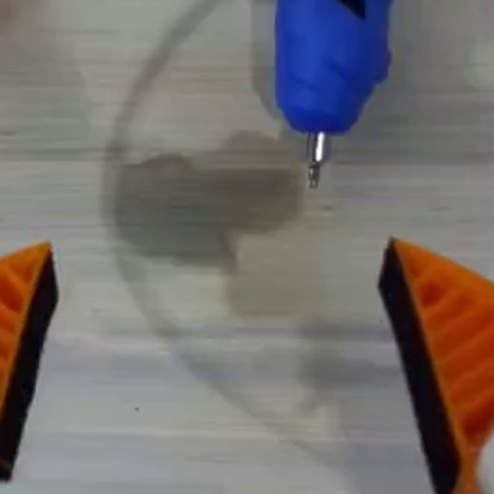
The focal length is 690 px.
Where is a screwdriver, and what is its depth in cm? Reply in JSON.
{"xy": [337, 8], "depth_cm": 26.2}
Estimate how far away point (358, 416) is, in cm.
35.2
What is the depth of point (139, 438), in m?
0.36
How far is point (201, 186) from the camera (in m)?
0.33
